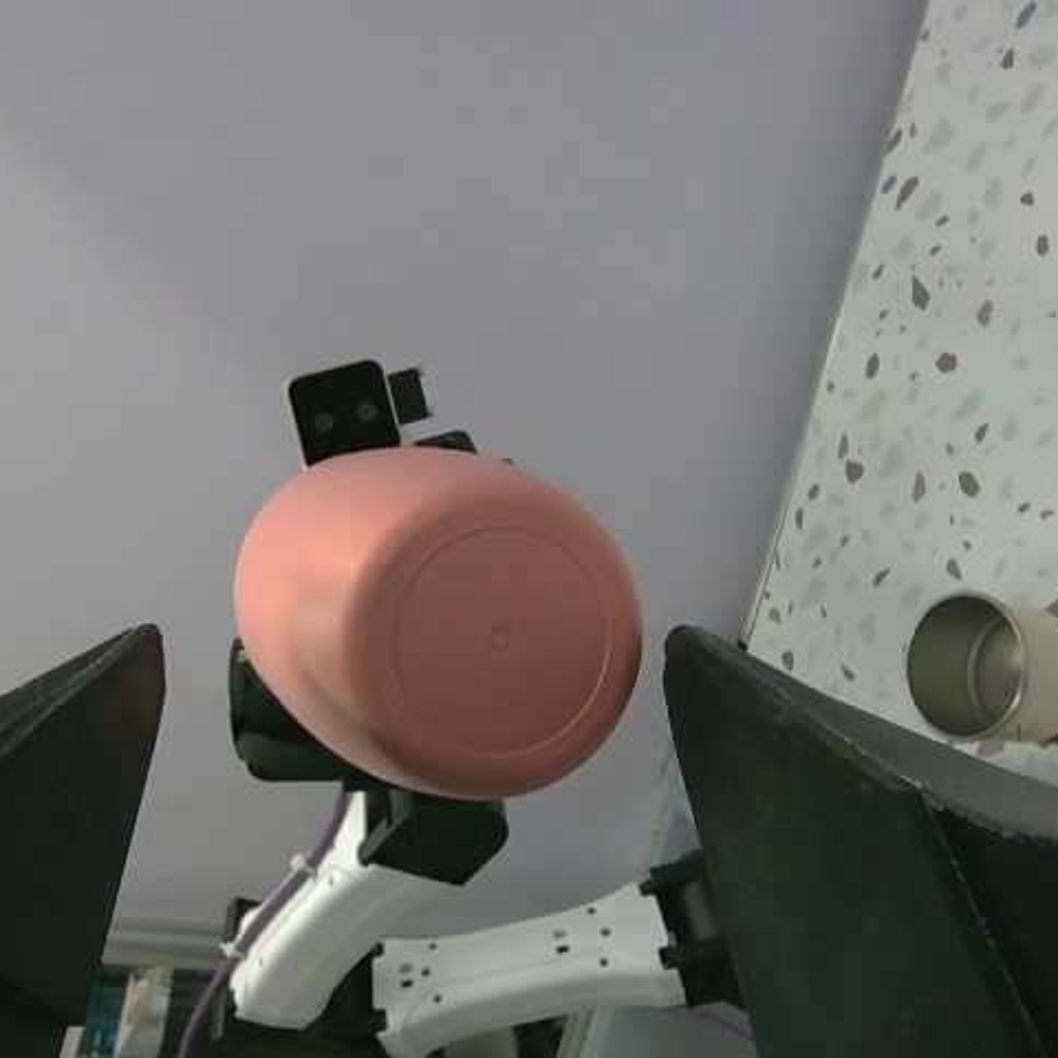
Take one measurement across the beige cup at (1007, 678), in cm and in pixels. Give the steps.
True size ≈ 6.5 cm
Endpoints: (1005, 739), (1011, 607)
Size in pixels = √((1011 - 1005)² + (739 - 607)²) = 132 px
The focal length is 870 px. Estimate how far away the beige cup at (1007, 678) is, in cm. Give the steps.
Distance = focal length × true size / size in pixels = 870 × 6.5 / 132 = 42.8 cm
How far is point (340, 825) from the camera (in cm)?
47.1
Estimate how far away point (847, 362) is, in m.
0.696
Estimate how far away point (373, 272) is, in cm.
69.8
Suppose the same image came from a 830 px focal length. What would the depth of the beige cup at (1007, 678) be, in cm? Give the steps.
Distance = focal length × true size / size in pixels = 830 × 6.5 / 132 = 40.9 cm
